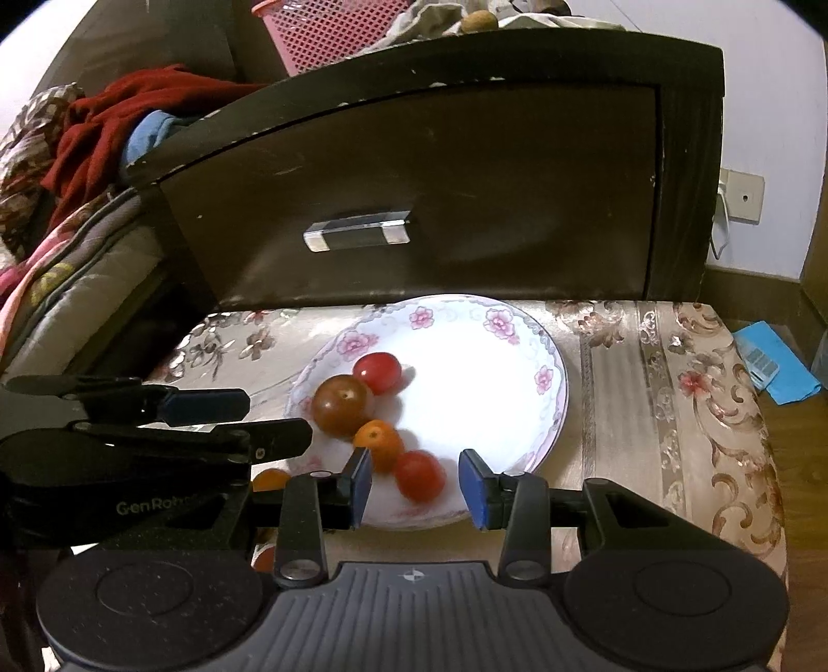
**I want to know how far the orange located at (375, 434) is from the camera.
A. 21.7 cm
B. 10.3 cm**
A

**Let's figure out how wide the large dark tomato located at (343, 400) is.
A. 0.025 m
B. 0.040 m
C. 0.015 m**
B

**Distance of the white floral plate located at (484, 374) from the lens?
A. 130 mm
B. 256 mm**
B

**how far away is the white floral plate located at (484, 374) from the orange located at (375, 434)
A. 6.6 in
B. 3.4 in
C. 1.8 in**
B

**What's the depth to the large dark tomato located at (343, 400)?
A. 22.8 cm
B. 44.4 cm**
A

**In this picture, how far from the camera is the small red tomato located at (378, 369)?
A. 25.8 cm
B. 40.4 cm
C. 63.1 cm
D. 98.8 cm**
A

